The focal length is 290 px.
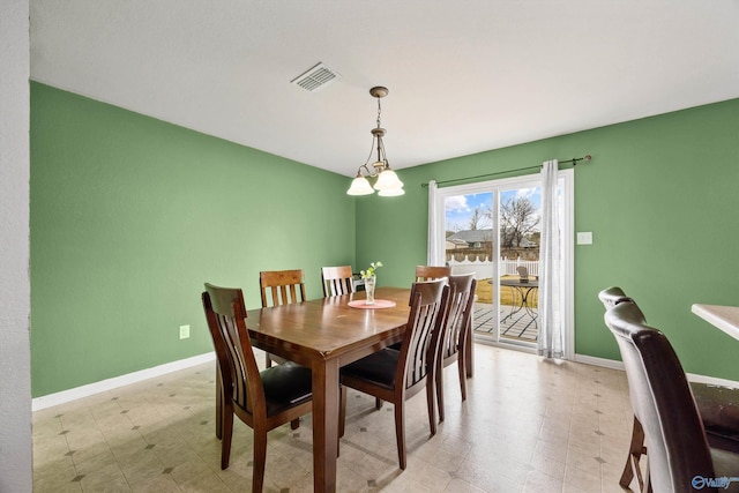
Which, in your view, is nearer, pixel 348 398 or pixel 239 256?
pixel 348 398

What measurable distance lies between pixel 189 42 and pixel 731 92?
160 inches

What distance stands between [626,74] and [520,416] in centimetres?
257

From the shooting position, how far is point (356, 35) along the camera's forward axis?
1.72 meters

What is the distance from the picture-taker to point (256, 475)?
1.28 meters

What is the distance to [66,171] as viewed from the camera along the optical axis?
230cm

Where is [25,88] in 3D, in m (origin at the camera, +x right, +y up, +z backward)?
(-1.03, 0.48, -0.87)

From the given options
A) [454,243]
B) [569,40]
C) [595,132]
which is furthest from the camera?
[454,243]

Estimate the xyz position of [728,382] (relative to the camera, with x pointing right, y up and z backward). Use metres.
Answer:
(2.97, -1.13, -2.41)

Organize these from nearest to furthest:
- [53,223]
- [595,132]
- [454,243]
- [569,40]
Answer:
[569,40] → [53,223] → [595,132] → [454,243]

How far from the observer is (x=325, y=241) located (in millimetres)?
4500

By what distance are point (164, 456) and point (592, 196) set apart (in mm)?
4128

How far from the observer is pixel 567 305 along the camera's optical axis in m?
3.13

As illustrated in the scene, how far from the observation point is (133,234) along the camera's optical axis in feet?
8.70

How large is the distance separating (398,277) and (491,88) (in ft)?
9.33

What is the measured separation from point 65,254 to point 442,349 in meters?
2.98

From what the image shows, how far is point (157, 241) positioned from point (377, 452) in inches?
105

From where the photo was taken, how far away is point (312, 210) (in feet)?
14.2

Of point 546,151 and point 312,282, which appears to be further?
point 312,282

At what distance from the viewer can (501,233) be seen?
12.3ft

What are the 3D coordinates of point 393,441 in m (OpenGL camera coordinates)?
(0.15, -1.20, -1.79)

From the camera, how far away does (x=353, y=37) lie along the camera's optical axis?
1.74 metres

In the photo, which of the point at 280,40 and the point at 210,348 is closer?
the point at 280,40
